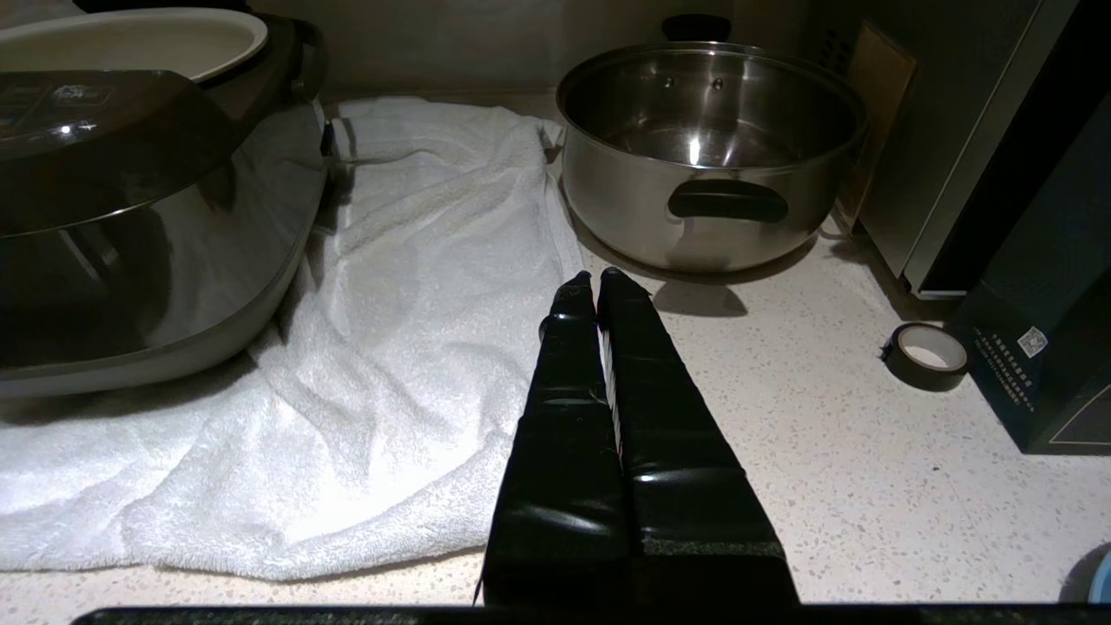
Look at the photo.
Operator: Planning a pinch grasp on the pot seen at x=715, y=135: how wide is it? Roughly is fine.
Robot: 0.22m
